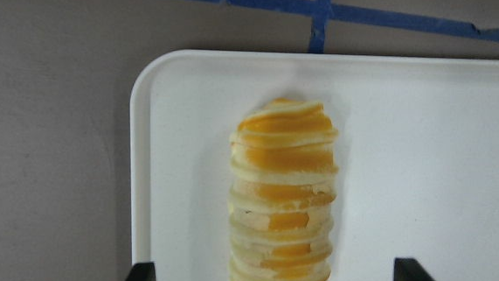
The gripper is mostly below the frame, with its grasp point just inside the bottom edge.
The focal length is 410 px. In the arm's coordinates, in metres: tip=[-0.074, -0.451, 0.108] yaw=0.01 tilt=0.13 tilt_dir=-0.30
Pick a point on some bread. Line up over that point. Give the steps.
Bread: at (283, 212)
Spot straight below the gripper: (248, 207)
Offset right in the image ≈ 0.020 m
Offset up in the image ≈ -0.001 m
Image right, in the arm's axes = (cos(yaw), sin(yaw)) = (cos(0.01), sin(0.01)) = (1.000, 0.010)
Image up, in the arm's axes = (-sin(yaw), cos(yaw)) = (-0.010, 1.000)
Move = offset right × image right + offset up × image up = 0.020 × (1.000, 0.010) + (-0.001) × (-0.010, 1.000) = (0.020, -0.001) m
Target = tip + move = (-0.074, -0.451) + (0.020, -0.001) = (-0.054, -0.452) m
Length of the move = √(0.020² + (-0.001)²) = 0.02002 m
Already lined up (within 0.02 m)? 0.02002 ≥ 0.02, so no
